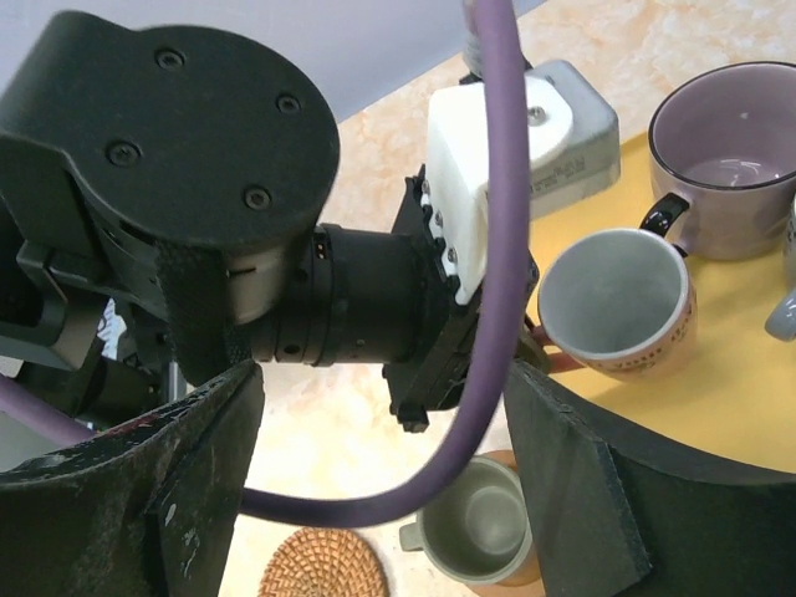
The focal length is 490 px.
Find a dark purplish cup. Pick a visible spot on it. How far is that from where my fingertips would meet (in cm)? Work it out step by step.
Where the fingertips would meet: at (385, 368), depth ≈ 14.9 cm
Dark purplish cup: at (723, 133), depth ≈ 30.8 cm
Ahead = object depth - fingertip depth = 30.8 - 14.9 = 15.9 cm
Right of the fingertips ≈ 21.2 cm
Down from the fingertips ≈ -12.8 cm
Distance = √(ahead² + right² + down²) = √(15.9² + 21.2² + (-12.8)²) = 29.4 cm
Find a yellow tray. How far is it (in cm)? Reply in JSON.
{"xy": [728, 407], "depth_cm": 28.5}
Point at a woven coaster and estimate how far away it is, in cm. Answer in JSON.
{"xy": [321, 562], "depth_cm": 34.9}
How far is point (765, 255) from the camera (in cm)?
31.0
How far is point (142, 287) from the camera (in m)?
0.127
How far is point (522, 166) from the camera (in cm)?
8.7
